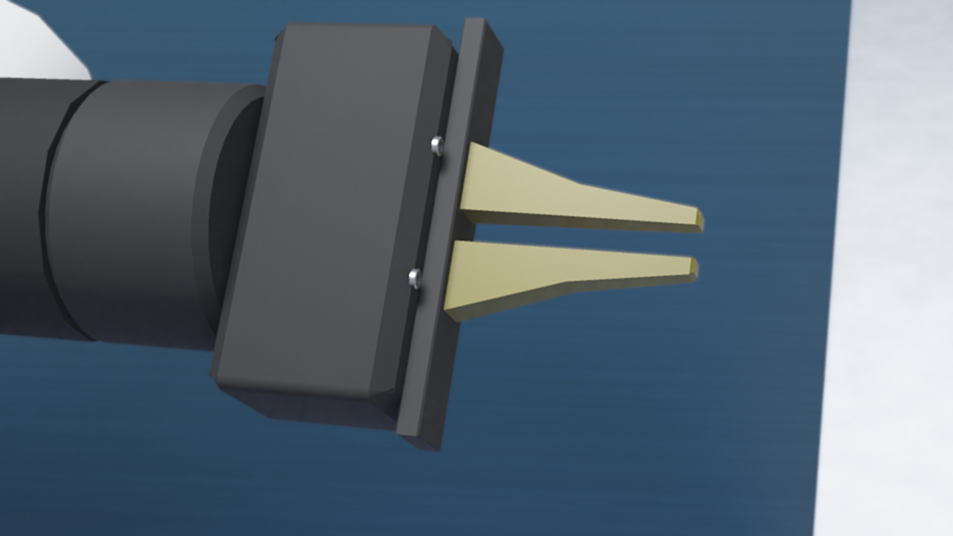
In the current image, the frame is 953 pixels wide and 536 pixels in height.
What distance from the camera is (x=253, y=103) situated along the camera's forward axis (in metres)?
0.435

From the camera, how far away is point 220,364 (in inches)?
16.37

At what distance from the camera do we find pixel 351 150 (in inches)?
16.69

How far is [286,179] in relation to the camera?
426 mm

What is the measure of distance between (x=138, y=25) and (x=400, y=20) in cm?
11.0

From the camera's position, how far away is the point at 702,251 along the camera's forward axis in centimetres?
73.7

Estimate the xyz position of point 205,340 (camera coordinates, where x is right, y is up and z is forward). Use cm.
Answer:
(-6.8, -1.8, 43.3)

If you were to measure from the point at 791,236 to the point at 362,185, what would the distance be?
34.7 centimetres

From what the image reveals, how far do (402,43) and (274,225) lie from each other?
5.5cm

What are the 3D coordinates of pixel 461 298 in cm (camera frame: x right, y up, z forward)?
(-0.4, -0.7, 41.8)

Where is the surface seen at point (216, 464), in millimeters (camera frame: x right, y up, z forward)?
(-124, -93, 825)

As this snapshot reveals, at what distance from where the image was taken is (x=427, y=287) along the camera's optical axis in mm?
417

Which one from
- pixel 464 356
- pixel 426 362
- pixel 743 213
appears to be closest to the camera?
pixel 426 362

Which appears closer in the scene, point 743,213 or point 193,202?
point 193,202

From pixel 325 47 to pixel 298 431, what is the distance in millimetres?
400

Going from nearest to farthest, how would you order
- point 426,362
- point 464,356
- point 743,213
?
point 426,362
point 743,213
point 464,356

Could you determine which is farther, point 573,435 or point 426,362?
point 573,435

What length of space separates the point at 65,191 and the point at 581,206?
0.126 m

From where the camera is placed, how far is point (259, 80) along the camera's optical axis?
721mm

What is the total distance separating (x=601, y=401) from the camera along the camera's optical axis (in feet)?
2.562

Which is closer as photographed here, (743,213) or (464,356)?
(743,213)

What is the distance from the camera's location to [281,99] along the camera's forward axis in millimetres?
434

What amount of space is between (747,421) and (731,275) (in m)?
0.076
